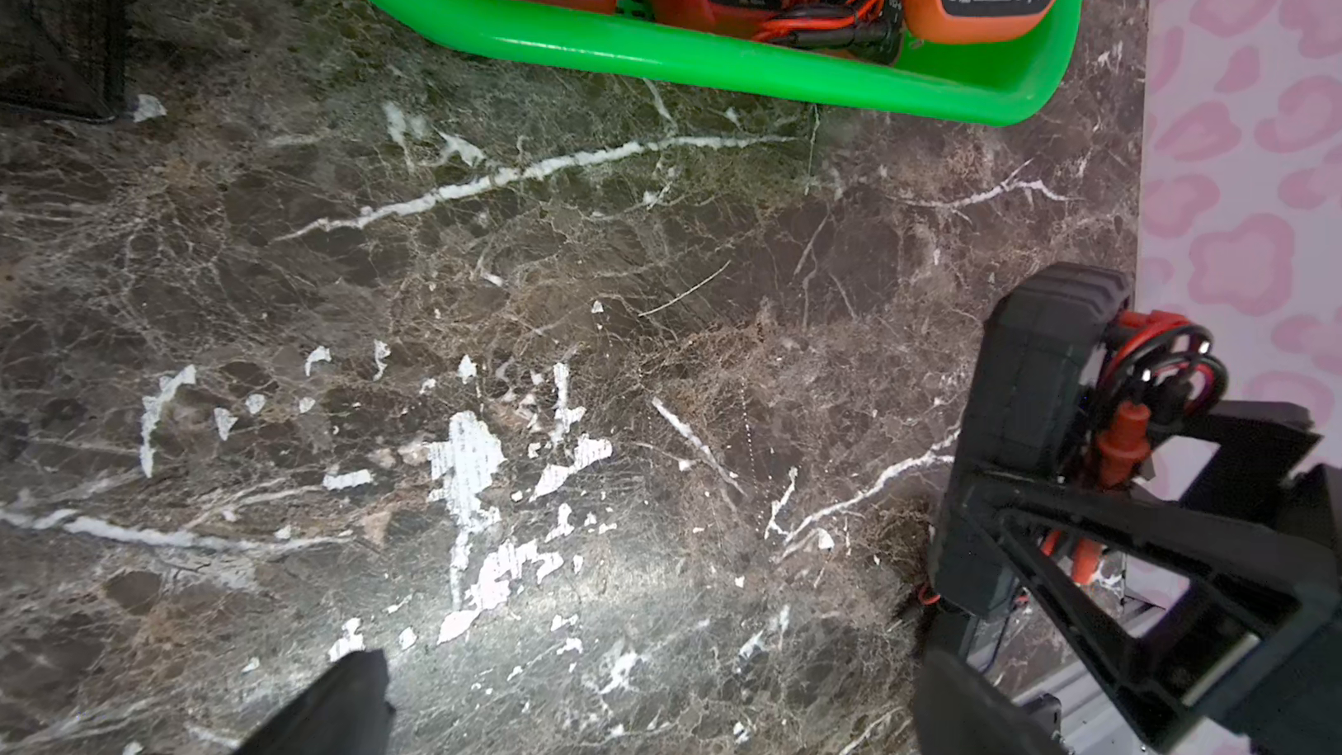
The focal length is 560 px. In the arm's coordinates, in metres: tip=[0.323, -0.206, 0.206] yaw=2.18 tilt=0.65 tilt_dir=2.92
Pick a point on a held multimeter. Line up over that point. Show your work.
Held multimeter: pixel (1026, 407)
Spot straight below the gripper: (453, 464)
Offset right in the picture ≈ 0.143 m
Offset up in the picture ≈ 0.036 m
Picture right, in the arm's axes = (cos(yaw), sin(yaw)) = (cos(2.18), sin(2.18)) = (-0.572, 0.820)
Picture up, in the arm's axes = (-sin(yaw), cos(yaw)) = (-0.820, -0.572)
Move = offset right × picture right + offset up × picture up = 0.143 × (-0.572, 0.820) + 0.036 × (-0.820, -0.572) = (-0.111, 0.097) m
New position = tip + move = (0.323, -0.206) + (-0.111, 0.097) = (0.212, -0.109) m
Length of the move = √((-0.111)² + 0.097²) = 0.147 m
Lined up already (within 0.02 m)? 0.147 ≥ 0.02, so no
